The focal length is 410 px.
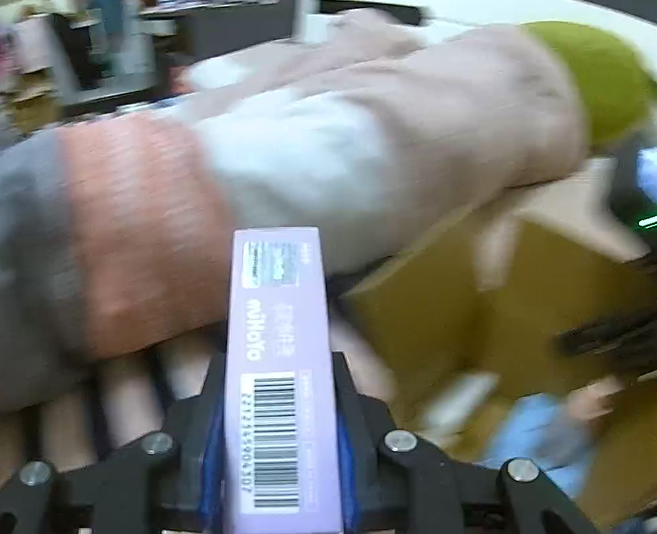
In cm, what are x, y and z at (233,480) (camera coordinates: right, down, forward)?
(-2.0, 4.8, 8.1)

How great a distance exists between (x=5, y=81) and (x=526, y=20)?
2.481 m

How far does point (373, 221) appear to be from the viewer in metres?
0.364

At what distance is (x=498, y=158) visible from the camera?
1.368 feet

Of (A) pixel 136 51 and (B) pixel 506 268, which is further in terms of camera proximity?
(A) pixel 136 51

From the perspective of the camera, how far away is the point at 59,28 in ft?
4.363

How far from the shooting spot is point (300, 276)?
0.381ft

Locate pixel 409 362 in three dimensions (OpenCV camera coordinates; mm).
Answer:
(49, 57, 238)

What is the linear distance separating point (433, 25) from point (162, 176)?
0.857 m

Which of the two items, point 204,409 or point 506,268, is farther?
point 506,268

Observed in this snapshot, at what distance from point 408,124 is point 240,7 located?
1.151 meters

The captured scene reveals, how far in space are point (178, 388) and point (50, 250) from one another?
168 millimetres

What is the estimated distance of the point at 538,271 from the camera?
272mm

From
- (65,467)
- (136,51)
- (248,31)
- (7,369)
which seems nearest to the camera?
(7,369)

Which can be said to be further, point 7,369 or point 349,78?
point 349,78

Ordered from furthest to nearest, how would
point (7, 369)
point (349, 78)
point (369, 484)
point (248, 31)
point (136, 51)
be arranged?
point (136, 51)
point (248, 31)
point (349, 78)
point (7, 369)
point (369, 484)

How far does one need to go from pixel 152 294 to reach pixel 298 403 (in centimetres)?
25.9

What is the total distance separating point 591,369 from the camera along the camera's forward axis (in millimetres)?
266

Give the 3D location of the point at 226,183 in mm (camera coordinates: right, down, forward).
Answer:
(-80, -66, 312)

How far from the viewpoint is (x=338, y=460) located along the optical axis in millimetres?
86

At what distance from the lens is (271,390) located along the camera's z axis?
9.4cm

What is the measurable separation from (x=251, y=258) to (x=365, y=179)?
0.801 feet

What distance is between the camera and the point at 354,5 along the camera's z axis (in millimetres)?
1052
